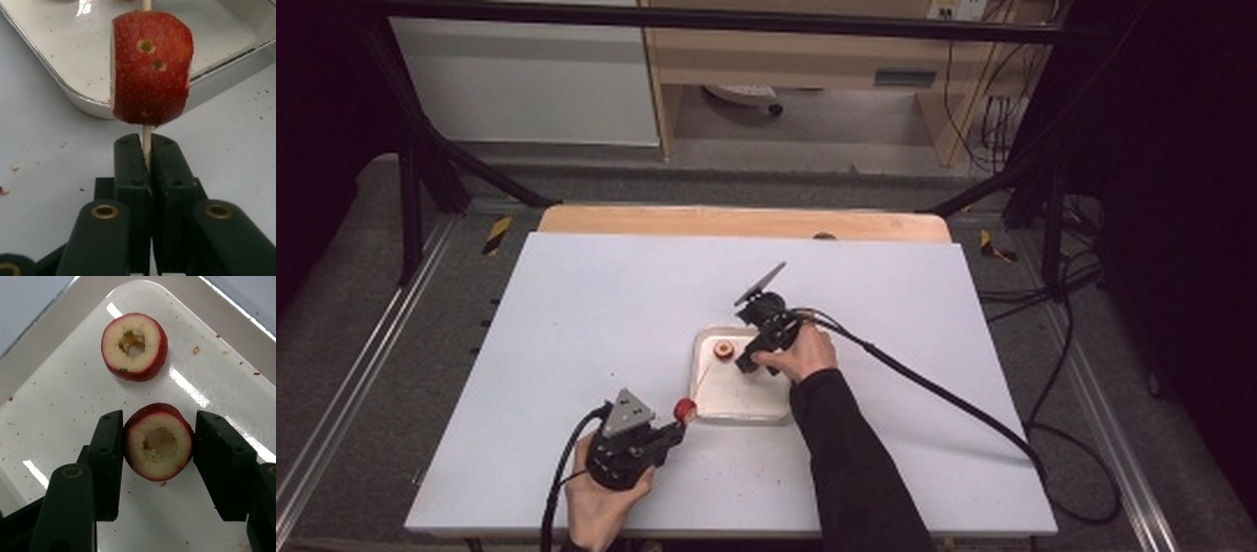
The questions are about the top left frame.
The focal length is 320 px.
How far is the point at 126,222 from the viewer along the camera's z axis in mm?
65

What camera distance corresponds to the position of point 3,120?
0.137 meters

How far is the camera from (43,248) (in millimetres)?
111

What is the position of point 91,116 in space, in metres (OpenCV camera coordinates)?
(-0.022, -0.010, 0.149)

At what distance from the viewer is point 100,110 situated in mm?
138

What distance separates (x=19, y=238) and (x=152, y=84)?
7.8 centimetres

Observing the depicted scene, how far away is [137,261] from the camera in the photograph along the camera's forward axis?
0.076m

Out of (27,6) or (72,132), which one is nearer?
(72,132)

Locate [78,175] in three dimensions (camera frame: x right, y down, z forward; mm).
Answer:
(-25, 16, 131)

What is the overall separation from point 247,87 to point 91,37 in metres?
0.092

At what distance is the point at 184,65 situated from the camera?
0.238ft

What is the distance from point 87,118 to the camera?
5.85 inches

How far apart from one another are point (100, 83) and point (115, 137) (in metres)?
0.031

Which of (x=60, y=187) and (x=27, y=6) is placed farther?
(x=27, y=6)

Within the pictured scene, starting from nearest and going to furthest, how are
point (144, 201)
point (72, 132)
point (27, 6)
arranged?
point (144, 201), point (72, 132), point (27, 6)

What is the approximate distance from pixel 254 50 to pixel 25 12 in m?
0.128

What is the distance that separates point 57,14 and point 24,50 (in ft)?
0.110

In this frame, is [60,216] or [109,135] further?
[109,135]

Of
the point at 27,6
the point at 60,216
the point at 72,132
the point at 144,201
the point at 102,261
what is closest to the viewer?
the point at 102,261

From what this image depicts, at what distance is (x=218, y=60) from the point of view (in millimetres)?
188

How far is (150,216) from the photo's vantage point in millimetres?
77

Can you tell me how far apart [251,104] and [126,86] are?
0.122 m

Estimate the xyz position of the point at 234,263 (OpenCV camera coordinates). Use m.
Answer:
(0.016, 0.021, 0.054)
